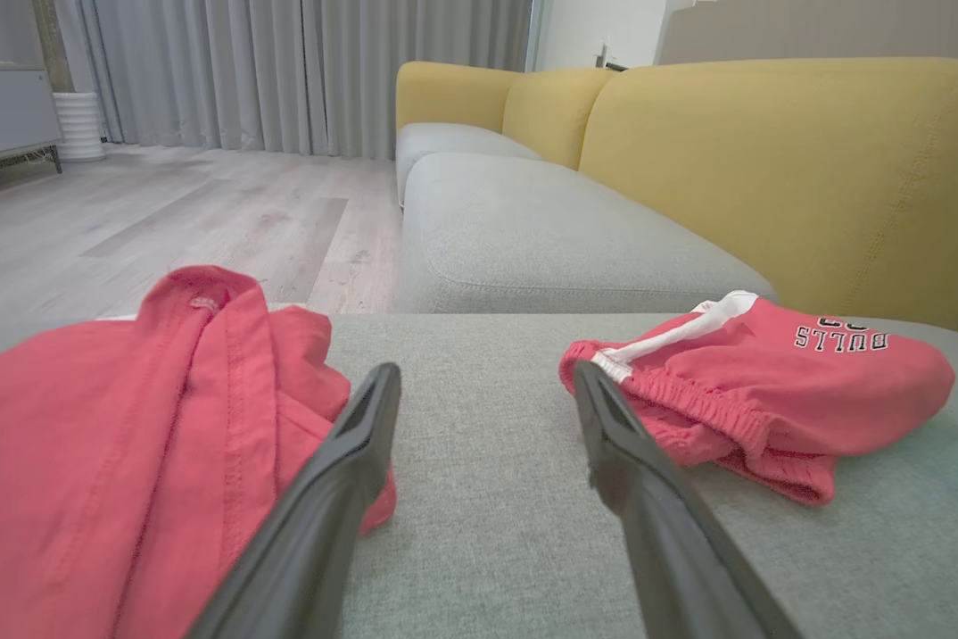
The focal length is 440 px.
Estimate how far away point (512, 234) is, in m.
0.638
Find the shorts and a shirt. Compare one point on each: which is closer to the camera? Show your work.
Shorts: pixel (760, 383), depth ≈ 21.9 cm
Shirt: pixel (118, 445), depth ≈ 12.7 cm
Comparison: 12.7 < 21.9
Closer: shirt
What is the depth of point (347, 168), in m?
2.843
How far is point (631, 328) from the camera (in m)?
0.358
